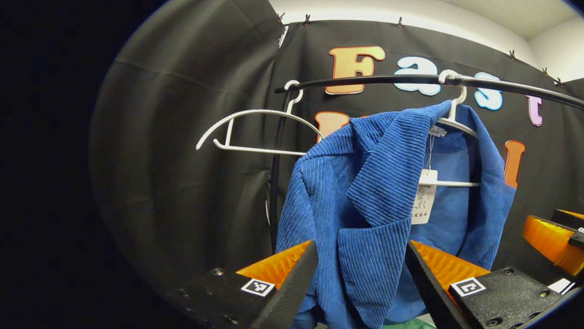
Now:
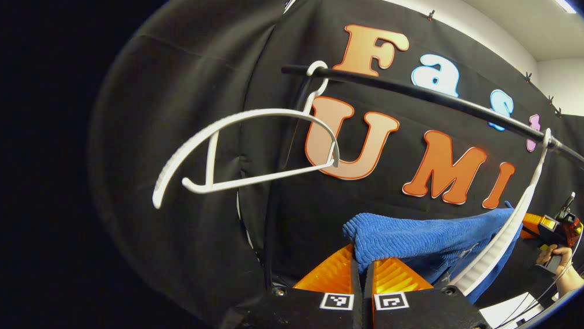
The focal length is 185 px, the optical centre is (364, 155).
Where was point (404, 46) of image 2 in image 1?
[381, 55]
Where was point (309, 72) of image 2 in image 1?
[286, 88]
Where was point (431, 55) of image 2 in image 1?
[407, 57]
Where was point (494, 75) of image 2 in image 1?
[473, 60]
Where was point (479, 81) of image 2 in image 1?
[458, 69]
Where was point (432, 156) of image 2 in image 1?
hidden
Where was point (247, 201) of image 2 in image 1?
[273, 207]
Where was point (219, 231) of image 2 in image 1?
[249, 234]
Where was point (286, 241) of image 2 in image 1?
hidden
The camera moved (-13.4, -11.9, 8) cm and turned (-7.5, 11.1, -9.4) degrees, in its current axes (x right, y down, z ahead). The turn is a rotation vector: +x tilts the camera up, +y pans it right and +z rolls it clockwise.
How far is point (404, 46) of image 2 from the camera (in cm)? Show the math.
In image 1: (381, 55)
Lens distortion: too large to triangulate
Estimated depth ≈ 64.4 cm
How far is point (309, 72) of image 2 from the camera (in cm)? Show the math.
In image 1: (286, 88)
Lens distortion: too large to triangulate
Estimated depth ≈ 23.0 cm
